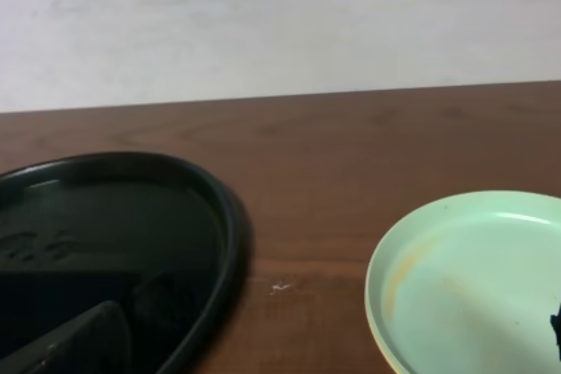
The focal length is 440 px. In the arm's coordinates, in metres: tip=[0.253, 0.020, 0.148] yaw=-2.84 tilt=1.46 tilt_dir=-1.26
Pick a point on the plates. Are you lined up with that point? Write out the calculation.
Plates: pixel (481, 292)
Spot straight below the gripper: below the image
Gap right in the image ~ 0.089 m
Gap up in the image ~ 0.144 m
Image right, in the arm's axes = (cos(yaw), sin(yaw)) = (cos(-2.84), sin(-2.84)) = (-0.955, -0.297)
Image up, in the arm's axes = (-sin(yaw), cos(yaw)) = (0.297, -0.955)
Move = gap right * image right + gap up * image up = 0.089 * (-0.955, -0.297) + 0.144 * (0.297, -0.955) = (-0.042, -0.164) m
Goal = tip + move = (0.253, 0.020) + (-0.042, -0.164) = (0.211, -0.144) m
Length of the move = sqrt((-0.042)**2 + (-0.164)**2) = 0.169 m
Lined up (within 0.02 m)? 0.169 >= 0.02, so no
